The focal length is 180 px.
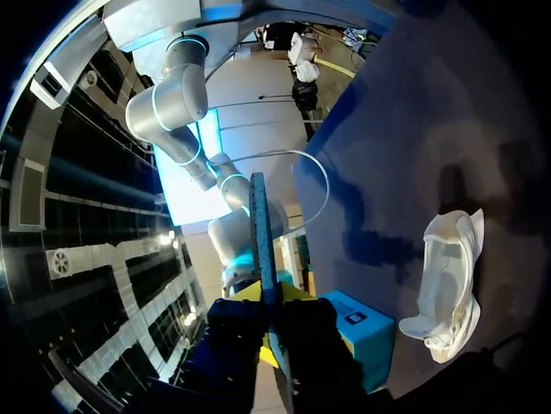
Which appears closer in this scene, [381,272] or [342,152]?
[381,272]

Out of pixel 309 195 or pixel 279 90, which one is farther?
pixel 279 90

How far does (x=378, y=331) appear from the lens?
1.071ft

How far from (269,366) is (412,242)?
7.787ft

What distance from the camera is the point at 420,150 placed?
0.791 ft

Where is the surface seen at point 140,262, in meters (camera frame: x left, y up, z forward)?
(4.471, -1.720, 4.752)

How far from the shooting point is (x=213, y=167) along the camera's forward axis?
655mm

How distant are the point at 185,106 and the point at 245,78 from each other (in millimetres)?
2425

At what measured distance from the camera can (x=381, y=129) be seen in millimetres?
329

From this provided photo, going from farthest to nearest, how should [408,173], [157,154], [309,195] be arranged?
[157,154], [309,195], [408,173]

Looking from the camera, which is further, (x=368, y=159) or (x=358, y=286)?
(x=358, y=286)

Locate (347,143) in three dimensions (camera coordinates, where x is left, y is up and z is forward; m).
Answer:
(-0.216, 0.199, 0.479)

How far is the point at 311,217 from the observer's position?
889mm

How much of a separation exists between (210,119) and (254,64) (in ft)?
4.980

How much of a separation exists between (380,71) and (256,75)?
8.122ft

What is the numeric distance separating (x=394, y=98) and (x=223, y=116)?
2.233 metres

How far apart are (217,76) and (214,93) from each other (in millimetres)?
316

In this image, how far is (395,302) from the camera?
0.347m

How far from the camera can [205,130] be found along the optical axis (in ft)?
4.701

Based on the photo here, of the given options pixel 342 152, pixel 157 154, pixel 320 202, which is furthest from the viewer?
pixel 157 154

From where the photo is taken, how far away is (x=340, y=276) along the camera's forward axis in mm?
655

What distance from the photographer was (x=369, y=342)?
0.317 meters

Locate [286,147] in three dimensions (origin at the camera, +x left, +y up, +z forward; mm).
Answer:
(-158, 816, 2215)
